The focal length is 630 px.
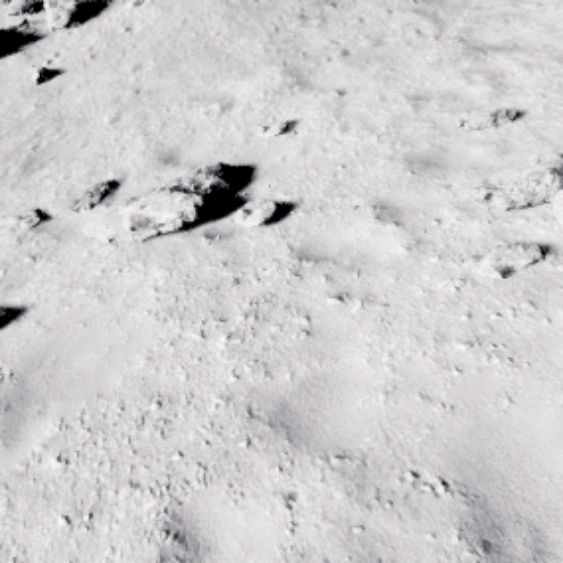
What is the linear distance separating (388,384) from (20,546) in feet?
9.73

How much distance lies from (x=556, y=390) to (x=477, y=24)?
30.9 ft

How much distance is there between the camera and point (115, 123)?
1134 centimetres

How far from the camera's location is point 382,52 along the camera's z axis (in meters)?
11.6

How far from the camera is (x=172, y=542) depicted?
458 centimetres

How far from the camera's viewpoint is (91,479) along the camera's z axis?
204 inches

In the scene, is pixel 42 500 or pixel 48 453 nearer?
pixel 42 500

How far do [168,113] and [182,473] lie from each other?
7.79 metres

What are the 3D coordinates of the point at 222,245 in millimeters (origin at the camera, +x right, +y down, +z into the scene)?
(-700, -459, 7416)

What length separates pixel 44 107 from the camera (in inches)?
491

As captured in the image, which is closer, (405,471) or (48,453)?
(405,471)

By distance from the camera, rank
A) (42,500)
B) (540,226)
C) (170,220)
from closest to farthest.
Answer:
(42,500) < (540,226) < (170,220)

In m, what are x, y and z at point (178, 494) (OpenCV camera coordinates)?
(-0.75, 1.52, 4.86)

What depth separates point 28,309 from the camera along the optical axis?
7.23 meters

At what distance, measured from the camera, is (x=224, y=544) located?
4.47 metres

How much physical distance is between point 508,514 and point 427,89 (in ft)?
23.7

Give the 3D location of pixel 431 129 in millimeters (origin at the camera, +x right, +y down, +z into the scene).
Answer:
(2067, -2135, 8533)

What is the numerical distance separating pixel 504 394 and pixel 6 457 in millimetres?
4077

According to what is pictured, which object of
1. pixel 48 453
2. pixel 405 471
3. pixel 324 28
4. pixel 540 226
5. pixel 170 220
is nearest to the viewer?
pixel 405 471

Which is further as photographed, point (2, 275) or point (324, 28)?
point (324, 28)

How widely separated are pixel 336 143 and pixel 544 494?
585 cm

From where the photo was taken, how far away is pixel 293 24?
13.6m

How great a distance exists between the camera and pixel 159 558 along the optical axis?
451 centimetres
